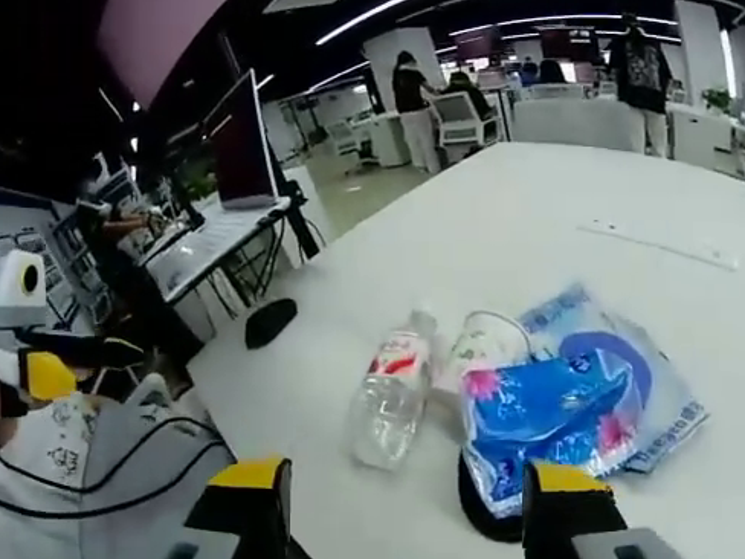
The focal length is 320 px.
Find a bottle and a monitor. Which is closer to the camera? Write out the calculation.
Bottle: at (390, 402), depth ≈ 26.9 cm
Monitor: at (232, 127), depth ≈ 46.5 cm
Comparison: 26.9 < 46.5
Closer to the camera: bottle
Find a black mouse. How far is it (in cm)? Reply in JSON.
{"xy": [270, 318], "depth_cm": 47.3}
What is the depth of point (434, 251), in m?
0.52
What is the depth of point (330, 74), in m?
4.30
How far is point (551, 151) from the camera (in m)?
0.81
